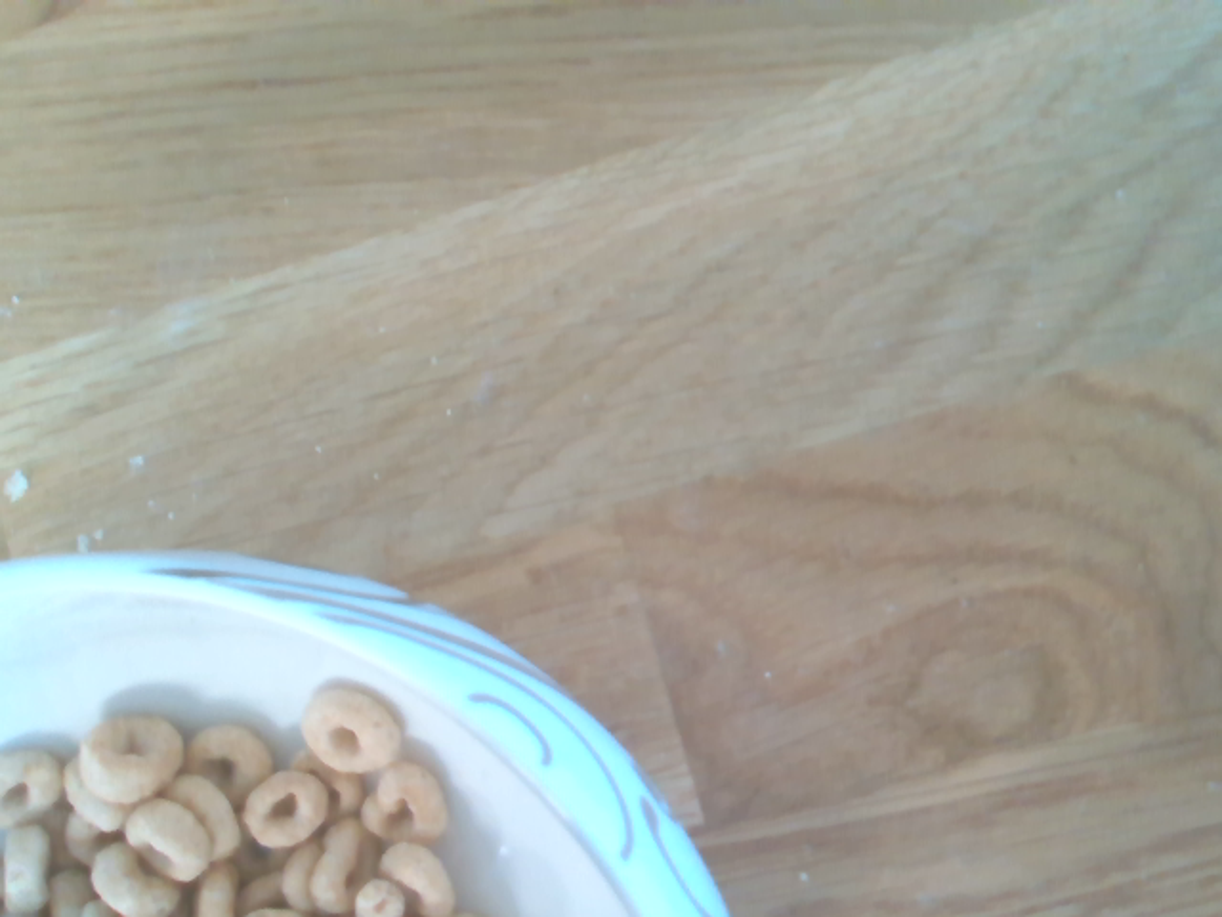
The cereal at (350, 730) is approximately 1.4 cm in width.
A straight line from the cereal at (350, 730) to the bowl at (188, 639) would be 2.6 cm long.
